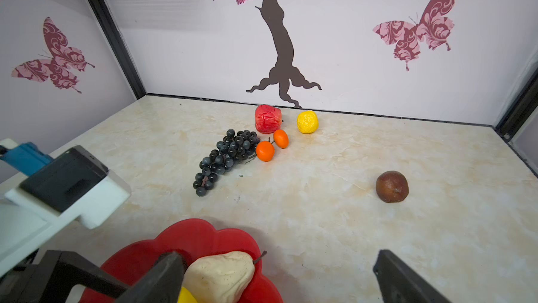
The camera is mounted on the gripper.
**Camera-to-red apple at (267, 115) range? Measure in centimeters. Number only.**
49.8

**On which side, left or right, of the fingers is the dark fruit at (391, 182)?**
right

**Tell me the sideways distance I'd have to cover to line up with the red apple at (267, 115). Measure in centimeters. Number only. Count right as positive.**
-3.3

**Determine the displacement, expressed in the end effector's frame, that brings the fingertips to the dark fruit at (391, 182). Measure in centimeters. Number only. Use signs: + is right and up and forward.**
[18.8, -11.0, 22.2]

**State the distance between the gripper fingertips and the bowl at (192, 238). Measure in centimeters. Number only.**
24.8

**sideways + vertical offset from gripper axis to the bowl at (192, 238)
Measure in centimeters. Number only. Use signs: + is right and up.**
[-13.0, -15.2]

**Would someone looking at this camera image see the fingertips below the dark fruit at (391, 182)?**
yes

